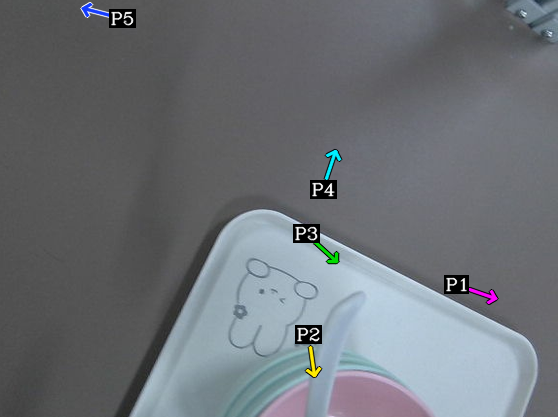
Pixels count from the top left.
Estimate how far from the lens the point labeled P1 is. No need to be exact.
391 mm
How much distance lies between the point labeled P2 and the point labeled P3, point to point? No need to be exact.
110 mm
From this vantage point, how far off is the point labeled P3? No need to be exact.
342 mm
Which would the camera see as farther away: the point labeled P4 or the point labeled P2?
the point labeled P4
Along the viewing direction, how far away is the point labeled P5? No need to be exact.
296 mm
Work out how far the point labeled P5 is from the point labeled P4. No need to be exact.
198 mm
